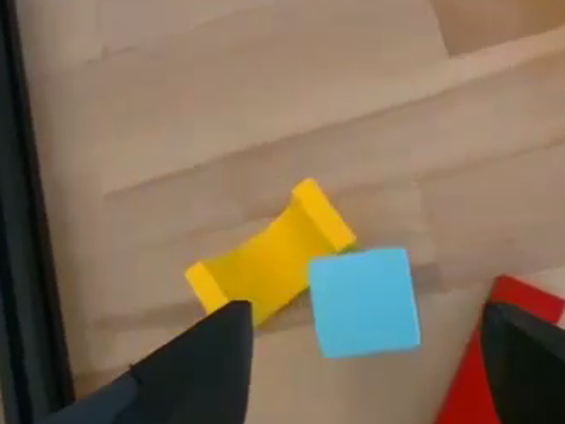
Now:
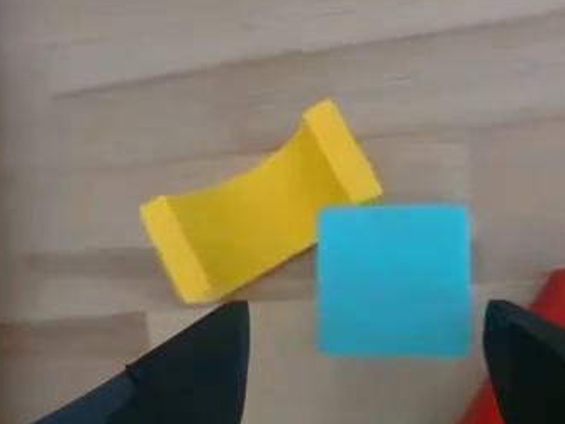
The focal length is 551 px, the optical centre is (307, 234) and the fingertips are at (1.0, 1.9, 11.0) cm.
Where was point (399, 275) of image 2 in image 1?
[363, 299]
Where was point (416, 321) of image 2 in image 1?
[379, 327]
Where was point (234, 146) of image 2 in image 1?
[244, 217]
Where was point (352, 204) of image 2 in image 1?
[333, 252]
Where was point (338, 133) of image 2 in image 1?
[319, 201]
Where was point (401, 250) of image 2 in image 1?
[363, 282]
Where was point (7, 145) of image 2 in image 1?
[76, 236]
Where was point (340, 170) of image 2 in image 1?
[323, 227]
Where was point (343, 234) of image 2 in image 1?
[328, 275]
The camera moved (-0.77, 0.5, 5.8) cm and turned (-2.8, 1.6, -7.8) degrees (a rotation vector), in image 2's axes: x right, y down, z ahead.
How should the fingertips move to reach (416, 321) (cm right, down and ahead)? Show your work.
Same point in image 1: (379, 327)
Lens distortion: small
Corrected for the turn = (379, 327) rotated by (2.8, -1.6, 7.8) degrees = (352, 307)
Parallax in x = 352 − 416 = -64 px
Pixels from centre = 352 − 307 = 45 px
Depth = (focal length × move right − pixels from centre × move ahead) / parallax = (551 × (-0.77) − 45 × 5.8) / (-64) = (-424.27 − 261) / (-64) = -685.27 / (-64) = 10.7 cm
Right of the camera = (x − centre x) × depth / focal length = (416 − 307) × 10.7 / 551 = 2.1 cm
Down from the camera = (y − centre y) × depth / focal length = (321 − 234) × 10.7 / 551 = 1.7 cm
From the fingertips = (right, down, depth) − fingertips = (2.1, 1.7, 10.7) − (1.0, 1.9, 11.0) = (1.1, -0.2, -0.3) cm
Between the fingers? yes
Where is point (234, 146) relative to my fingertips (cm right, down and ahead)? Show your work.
Same point in image 1: (244, 217)
Lens distortion: small
Corrected for the turn = (244, 217) rotated by (2.8, -1.6, 7.8) degrees = (233, 180)
Parallax in y = 180 − 146 = 34 px
Pixels from centre = 180 − 234 = -54 px
Depth = (focal length × move down − pixels from centre × move ahead) / parallax = (551 × 0.5 − (-54) × 5.8) / 34 = (275.5 − (-313.2)) / 34 = 588.7 / 34 = 17.3 cm
Right of the camera = (x − centre x) × depth / focal length = (234 − 307) × 17.3 / 551 = -2.3 cm
Down from the camera = (y − centre y) × depth / focal length = (146 − 234) × 17.3 / 551 = -2.8 cm
From the fingertips = (right, down, depth) − fingertips = (-2.3, -2.8, 17.3) − (1.0, 1.9, 11.0) = (-3.3, -4.7, 6.3) cm
Between the fingers? no
